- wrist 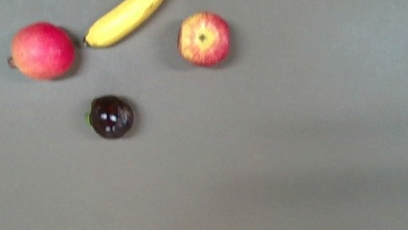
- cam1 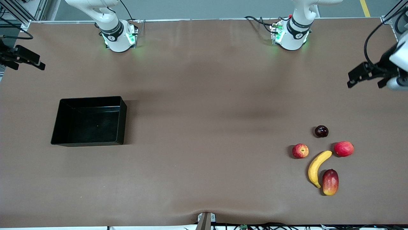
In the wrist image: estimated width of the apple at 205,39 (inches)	2.6
